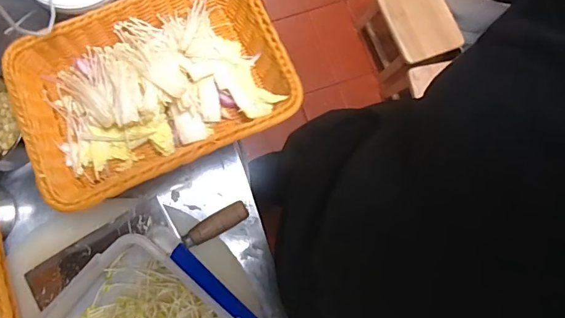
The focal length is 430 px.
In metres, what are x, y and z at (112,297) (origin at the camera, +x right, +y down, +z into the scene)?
(-0.246, 0.200, 0.609)

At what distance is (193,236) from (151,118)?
19.8 cm

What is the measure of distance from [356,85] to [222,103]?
1.167 metres

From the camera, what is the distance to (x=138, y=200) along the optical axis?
0.647 m

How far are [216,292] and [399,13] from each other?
1222mm

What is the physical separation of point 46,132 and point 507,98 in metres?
0.510

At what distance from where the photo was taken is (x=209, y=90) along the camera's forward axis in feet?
1.825

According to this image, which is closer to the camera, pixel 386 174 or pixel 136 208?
pixel 386 174

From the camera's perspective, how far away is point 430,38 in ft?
4.935

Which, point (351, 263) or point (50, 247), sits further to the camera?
point (50, 247)

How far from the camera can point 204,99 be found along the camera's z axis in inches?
21.91

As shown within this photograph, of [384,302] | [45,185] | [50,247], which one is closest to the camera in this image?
[384,302]

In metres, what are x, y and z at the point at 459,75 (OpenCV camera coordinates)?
(0.130, -0.064, 0.346)

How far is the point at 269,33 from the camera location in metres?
0.558

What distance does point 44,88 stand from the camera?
0.567 metres

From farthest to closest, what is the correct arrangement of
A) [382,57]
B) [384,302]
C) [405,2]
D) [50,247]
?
[382,57]
[405,2]
[50,247]
[384,302]

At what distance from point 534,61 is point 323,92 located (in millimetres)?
1399

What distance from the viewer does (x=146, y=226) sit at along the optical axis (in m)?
0.643

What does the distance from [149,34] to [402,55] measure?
3.711 feet

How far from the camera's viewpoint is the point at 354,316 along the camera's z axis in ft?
1.277

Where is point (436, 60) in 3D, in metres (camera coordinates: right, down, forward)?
(0.484, -0.323, 1.469)

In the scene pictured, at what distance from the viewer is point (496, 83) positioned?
0.303 meters

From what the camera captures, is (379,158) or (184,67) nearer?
(379,158)
